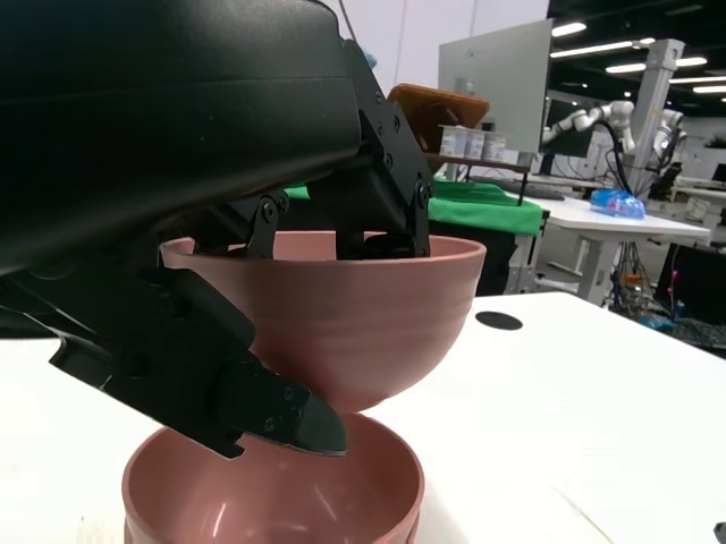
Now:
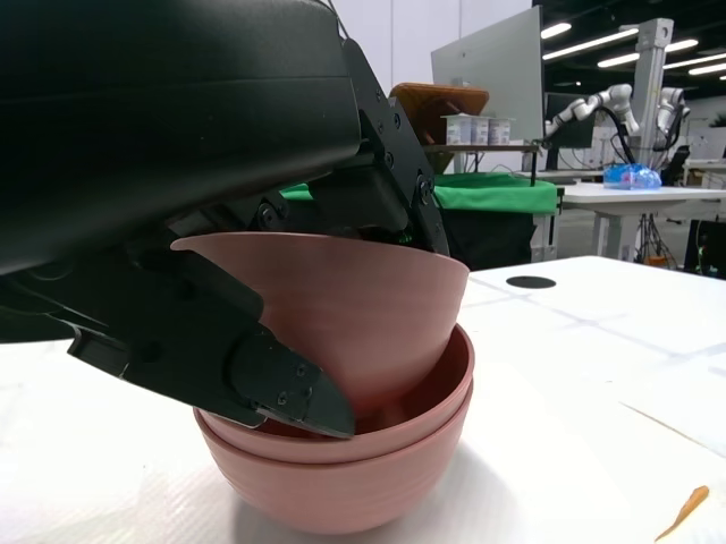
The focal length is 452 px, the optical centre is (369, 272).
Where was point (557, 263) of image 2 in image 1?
[529, 298]
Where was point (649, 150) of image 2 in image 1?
[641, 169]
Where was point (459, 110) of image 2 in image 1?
[458, 119]
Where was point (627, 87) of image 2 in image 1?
[629, 105]
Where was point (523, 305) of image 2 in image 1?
[487, 345]
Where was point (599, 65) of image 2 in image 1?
[608, 70]
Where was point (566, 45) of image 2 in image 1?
[578, 46]
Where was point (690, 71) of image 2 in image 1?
[694, 89]
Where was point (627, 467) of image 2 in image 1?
out of view
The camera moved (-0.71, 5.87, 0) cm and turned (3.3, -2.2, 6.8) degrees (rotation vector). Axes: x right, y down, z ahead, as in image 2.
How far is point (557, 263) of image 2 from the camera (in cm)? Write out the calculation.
Same point in image 1: (529, 298)
Lens distortion: small
With the camera's turn undone = (529, 298) rotated by (-3.3, 2.2, -6.8) degrees = (553, 304)
Disparity in y = 304 - 263 = 41 px
Pixels from centre = 304 - 272 = 32 px
Depth = (focal length * move down - pixels from centre * move ahead) / disparity = (452 * 5.87 - 32 * 0) / 41 = (2653.24 - 0) / 41 = 2653.24 / 41 = 64.7 cm
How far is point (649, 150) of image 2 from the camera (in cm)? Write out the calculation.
Same point in image 1: (641, 169)
Lens distortion: small
With the camera's turn undone = (641, 169) rotated by (-3.3, 2.2, -6.8) degrees = (648, 161)
Disparity in y = 161 - 150 = 11 px
Pixels from centre = 161 - 272 = -111 px
Depth = (focal length * move down - pixels from centre * move ahead) / disparity = (452 * 5.87 - (-111) * 0) / 11 = (2653.24 - 0) / 11 = 2653.24 / 11 = 241.2 cm
